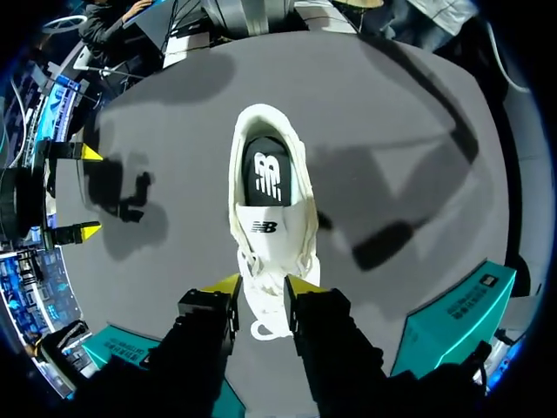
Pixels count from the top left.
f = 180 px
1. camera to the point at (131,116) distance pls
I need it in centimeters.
27.7 cm
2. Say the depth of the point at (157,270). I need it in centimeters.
27.9 cm
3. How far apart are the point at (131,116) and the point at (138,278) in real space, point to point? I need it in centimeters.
34.6 cm
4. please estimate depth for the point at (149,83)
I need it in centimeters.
27.2 cm
